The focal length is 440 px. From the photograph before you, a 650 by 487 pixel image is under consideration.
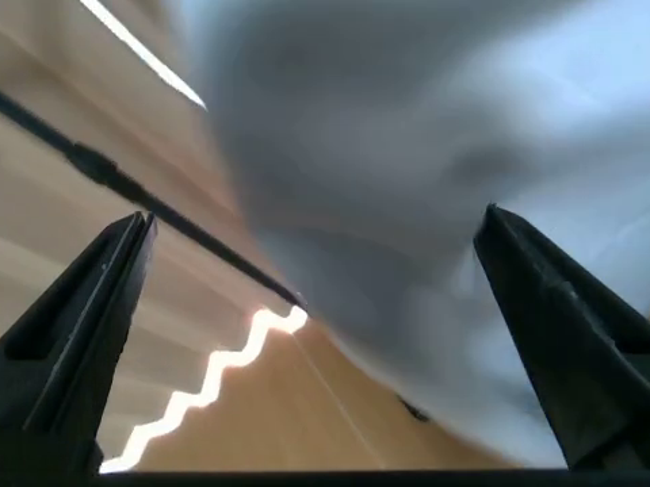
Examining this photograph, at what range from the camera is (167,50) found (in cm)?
68.2

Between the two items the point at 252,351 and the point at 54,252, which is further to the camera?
the point at 252,351

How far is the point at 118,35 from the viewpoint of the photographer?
634mm

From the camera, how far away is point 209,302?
1142 mm

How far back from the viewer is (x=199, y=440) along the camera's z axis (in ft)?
4.141

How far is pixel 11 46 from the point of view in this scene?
0.609 m

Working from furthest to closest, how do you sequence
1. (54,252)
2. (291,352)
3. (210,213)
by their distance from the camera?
(291,352) > (210,213) > (54,252)

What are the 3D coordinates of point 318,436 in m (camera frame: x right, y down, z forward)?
(-0.018, 0.476, 1.110)

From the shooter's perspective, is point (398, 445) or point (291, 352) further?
point (291, 352)

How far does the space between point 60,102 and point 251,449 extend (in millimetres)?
950

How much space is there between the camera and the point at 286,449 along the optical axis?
1.132 m

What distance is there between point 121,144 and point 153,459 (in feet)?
3.281

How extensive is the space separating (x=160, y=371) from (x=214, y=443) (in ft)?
0.853

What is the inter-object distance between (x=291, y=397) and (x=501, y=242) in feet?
3.691

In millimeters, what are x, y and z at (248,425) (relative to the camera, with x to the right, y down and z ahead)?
(-212, 498, 1211)

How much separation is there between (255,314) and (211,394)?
0.907 feet

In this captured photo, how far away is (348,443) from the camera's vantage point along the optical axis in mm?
1069

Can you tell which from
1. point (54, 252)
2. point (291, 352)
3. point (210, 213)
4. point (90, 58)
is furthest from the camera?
point (291, 352)

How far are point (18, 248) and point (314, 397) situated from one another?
0.765 meters

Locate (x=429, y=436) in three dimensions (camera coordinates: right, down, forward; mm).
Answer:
(224, 418, 996)

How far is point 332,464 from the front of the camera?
1.062m

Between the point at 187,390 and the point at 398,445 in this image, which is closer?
the point at 398,445

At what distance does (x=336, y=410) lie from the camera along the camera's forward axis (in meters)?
1.116
